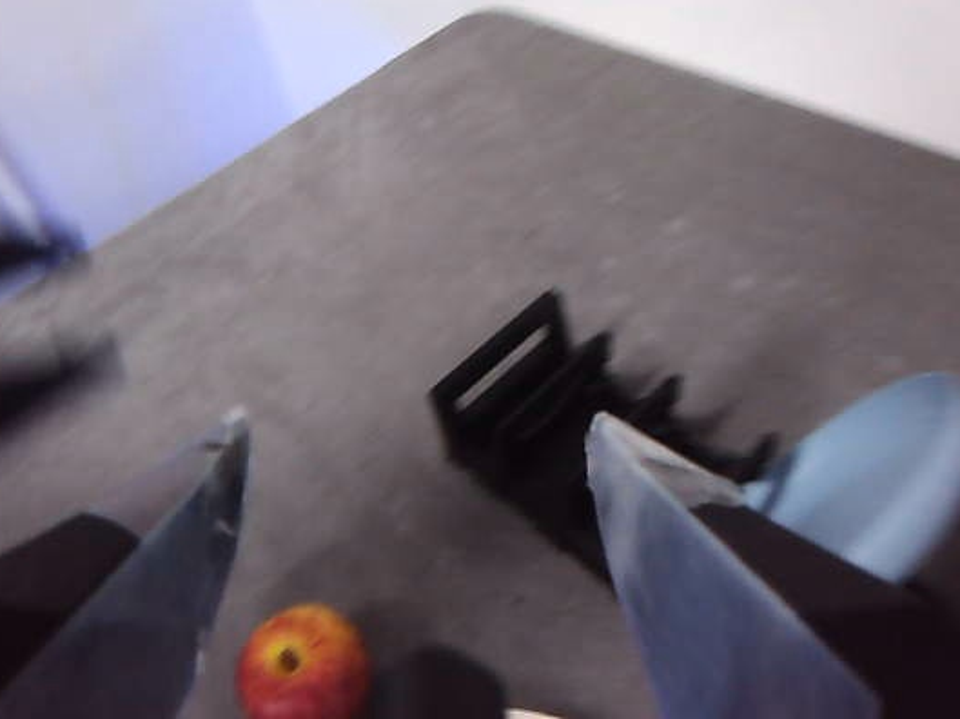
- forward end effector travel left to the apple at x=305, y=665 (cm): 21.4
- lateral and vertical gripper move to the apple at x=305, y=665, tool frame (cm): left: 6.1, then down: 27.2
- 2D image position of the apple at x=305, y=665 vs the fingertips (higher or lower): lower
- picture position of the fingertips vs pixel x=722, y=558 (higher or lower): higher
